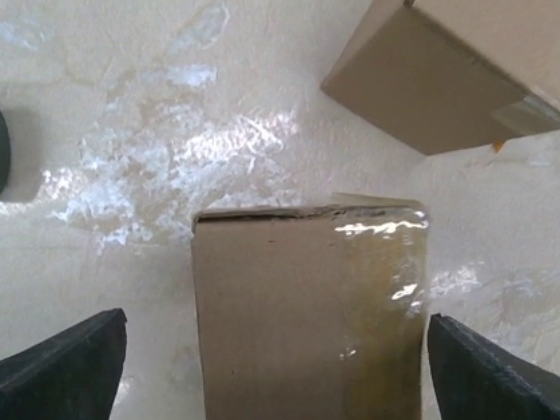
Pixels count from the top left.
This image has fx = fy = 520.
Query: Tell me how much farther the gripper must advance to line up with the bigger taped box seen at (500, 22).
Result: 56 mm from the fingertips.
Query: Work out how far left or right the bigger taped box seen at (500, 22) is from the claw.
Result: Maybe 61 mm right.
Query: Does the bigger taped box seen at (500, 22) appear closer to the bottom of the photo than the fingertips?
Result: No.
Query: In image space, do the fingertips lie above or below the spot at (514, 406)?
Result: The fingertips appear above the spot at (514, 406) in the 2D image.
